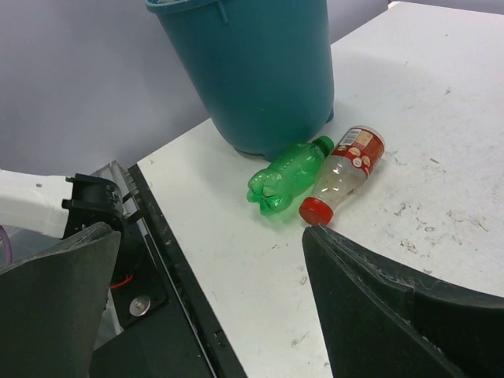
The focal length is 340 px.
distance the teal bin at pixel (250, 43) to the green bottle at pixel (280, 181): 17 centimetres.
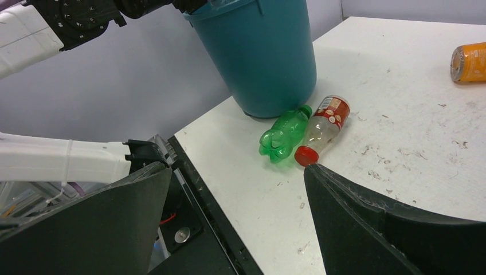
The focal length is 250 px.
distance the green bottle at pixel (281, 138) to the round teal-blue plastic bin at pixel (254, 31): 19 centimetres.
